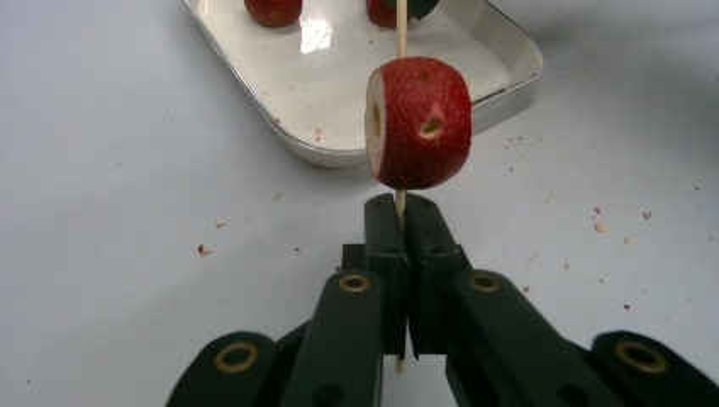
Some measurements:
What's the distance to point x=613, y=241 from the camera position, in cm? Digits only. 15.4
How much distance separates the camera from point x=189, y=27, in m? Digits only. 0.182
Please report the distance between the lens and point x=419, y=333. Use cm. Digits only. 7.5
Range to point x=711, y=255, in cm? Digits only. 16.0
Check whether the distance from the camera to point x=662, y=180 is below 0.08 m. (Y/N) N
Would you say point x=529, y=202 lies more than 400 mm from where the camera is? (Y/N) N
